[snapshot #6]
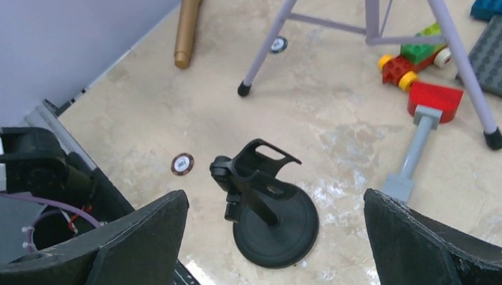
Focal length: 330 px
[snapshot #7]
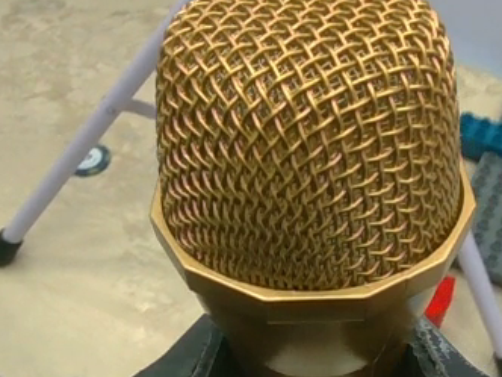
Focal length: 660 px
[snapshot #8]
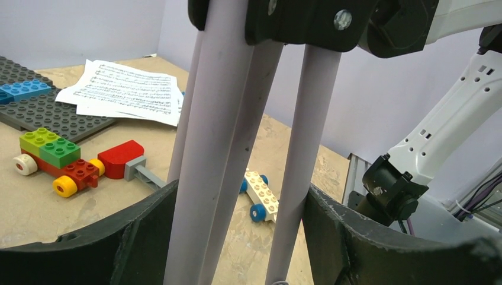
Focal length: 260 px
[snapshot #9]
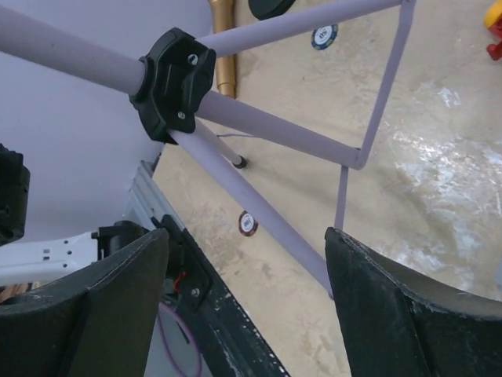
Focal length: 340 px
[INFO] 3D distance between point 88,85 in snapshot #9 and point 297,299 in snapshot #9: 22 inches
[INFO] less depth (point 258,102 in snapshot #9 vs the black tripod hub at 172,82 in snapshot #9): The black tripod hub at 172,82 in snapshot #9
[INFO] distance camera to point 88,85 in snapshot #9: 25 inches
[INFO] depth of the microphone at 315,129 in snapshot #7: 3 inches
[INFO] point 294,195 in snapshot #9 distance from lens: 17 inches
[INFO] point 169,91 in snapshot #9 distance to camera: 7 inches
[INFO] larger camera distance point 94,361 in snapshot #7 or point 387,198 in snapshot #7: Point 94,361 in snapshot #7
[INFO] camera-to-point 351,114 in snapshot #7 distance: 3 inches
